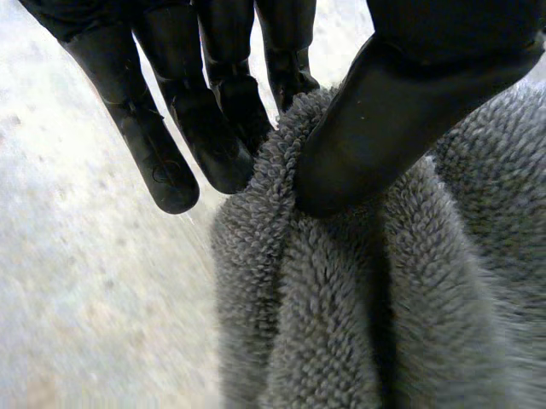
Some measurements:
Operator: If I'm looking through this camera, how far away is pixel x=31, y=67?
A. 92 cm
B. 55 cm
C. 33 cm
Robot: B
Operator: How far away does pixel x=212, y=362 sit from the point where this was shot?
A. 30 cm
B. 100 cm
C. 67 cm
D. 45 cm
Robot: D
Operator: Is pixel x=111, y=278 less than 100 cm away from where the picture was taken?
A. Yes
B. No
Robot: A
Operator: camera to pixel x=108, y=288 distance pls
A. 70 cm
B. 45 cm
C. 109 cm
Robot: B
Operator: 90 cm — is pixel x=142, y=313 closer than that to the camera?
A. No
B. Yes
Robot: B
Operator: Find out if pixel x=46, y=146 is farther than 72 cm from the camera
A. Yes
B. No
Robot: B
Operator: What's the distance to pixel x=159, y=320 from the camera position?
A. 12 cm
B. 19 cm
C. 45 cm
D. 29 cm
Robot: C
